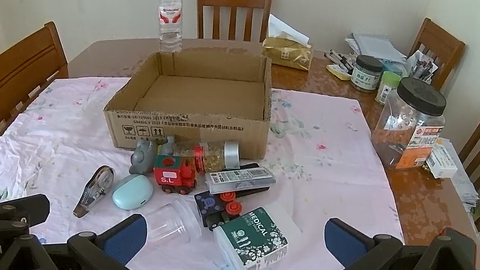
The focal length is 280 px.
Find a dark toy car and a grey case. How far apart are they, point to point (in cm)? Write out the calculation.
Dark toy car: pixel (218, 206), depth: about 33.4 cm
Grey case: pixel (241, 178), depth: about 35.3 cm
Difference in the image plane: about 4.3 cm
Depth difference = 35.3 - 33.4 = 1.9 cm
Straight-line distance = sqrt(difference in the image plane^2 + depth difference^2) = sqrt(4.3^2 + 1.9^2) = 4.7 cm
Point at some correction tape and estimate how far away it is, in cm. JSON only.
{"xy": [94, 191], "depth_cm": 34.0}
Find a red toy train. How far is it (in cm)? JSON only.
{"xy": [174, 176], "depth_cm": 35.4}
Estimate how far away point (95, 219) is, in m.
0.334
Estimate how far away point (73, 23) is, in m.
1.366
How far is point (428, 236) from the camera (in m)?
0.336
